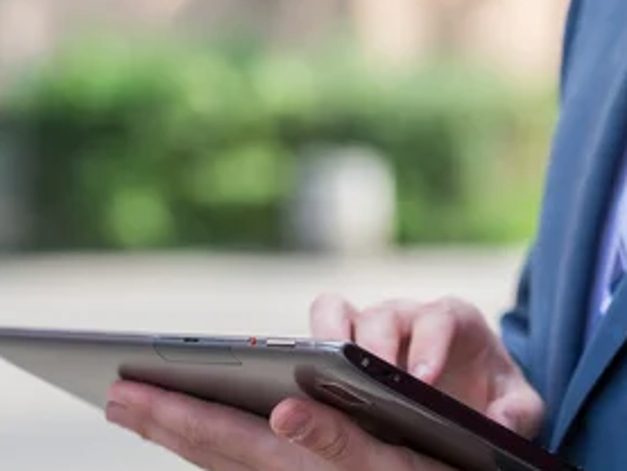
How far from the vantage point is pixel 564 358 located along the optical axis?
2.14m

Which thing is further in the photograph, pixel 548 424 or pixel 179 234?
pixel 179 234

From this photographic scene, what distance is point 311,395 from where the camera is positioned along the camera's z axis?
1650 millimetres

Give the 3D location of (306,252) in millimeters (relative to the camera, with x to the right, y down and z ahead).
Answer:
(-50, 125, 15985)

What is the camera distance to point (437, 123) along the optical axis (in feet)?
56.4

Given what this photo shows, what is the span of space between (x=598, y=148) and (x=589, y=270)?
0.41 feet

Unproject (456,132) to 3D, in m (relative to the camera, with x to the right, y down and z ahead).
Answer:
(1.12, -0.81, 17.12)

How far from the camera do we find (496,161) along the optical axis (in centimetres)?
1767

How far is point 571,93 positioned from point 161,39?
15.2 metres

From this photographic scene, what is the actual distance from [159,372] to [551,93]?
1690cm

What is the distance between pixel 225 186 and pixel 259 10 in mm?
3931

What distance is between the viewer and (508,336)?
7.95ft

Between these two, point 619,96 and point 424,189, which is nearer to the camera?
point 619,96

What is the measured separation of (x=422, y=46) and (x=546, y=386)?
18.7 meters

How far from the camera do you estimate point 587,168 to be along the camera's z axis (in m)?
2.19

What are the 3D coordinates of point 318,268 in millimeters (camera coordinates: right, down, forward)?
(32, 229, 15181)

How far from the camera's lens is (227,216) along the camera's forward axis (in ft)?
53.8

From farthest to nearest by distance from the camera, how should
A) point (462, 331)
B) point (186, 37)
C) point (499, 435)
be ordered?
point (186, 37) → point (462, 331) → point (499, 435)

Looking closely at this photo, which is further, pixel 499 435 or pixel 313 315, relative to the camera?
pixel 313 315

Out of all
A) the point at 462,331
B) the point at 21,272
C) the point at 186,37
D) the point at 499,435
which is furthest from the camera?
the point at 186,37

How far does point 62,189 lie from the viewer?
53.6 feet

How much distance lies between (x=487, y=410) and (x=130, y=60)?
14822 millimetres

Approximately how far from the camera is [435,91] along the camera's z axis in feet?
56.9
